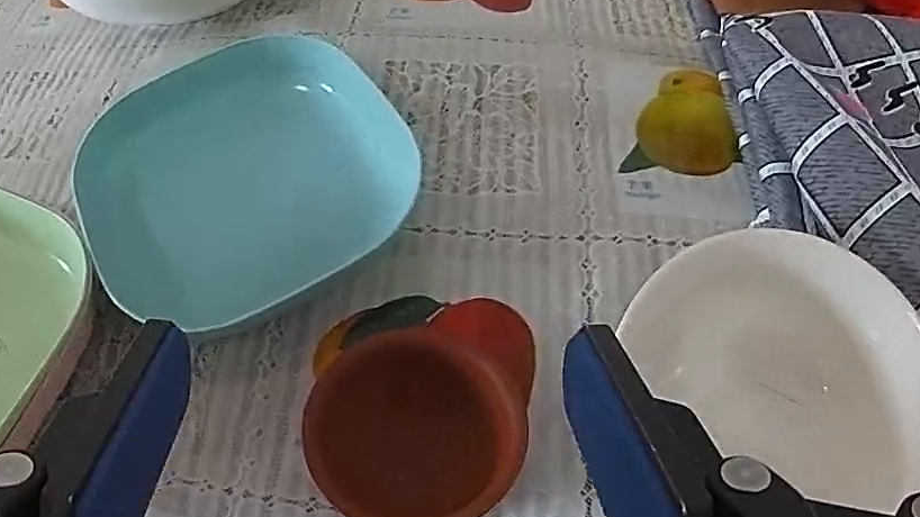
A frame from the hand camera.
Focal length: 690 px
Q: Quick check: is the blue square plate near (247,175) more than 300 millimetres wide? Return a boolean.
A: False
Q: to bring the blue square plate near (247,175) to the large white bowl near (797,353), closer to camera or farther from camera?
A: Closer.
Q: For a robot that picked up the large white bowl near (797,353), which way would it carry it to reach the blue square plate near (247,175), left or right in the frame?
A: Left.
